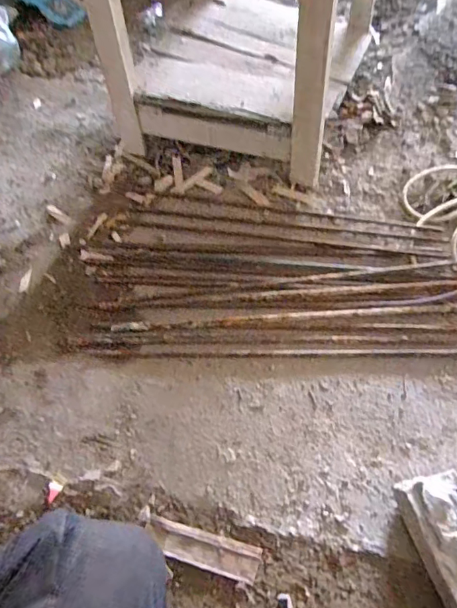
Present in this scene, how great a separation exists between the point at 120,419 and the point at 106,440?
3.6cm

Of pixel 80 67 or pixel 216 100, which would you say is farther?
pixel 80 67

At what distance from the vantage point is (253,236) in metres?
0.945

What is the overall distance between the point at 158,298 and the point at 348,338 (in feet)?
1.122

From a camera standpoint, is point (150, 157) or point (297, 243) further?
point (150, 157)

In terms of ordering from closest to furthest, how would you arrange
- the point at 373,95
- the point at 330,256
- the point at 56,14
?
the point at 330,256
the point at 373,95
the point at 56,14

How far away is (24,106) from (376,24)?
1.034m

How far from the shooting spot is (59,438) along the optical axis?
73.1cm

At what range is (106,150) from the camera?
1131 millimetres

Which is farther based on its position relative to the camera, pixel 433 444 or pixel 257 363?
pixel 257 363

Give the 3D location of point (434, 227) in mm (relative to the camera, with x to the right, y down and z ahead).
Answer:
(399, -148, 917)

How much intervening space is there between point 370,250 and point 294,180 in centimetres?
23.0

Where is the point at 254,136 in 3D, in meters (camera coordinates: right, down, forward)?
(0.056, -0.352, 1.011)

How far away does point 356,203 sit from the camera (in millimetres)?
973

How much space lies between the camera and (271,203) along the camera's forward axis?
3.243ft

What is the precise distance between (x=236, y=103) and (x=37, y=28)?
0.901 metres

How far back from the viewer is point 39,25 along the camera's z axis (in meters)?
1.493

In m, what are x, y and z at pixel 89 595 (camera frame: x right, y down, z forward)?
(-0.116, 0.244, 0.393)

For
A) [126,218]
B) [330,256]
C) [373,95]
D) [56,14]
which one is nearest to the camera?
[330,256]

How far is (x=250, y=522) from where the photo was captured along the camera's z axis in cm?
63.7

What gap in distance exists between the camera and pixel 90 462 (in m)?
0.703

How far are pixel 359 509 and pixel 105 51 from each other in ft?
3.015

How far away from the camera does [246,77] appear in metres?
1.045
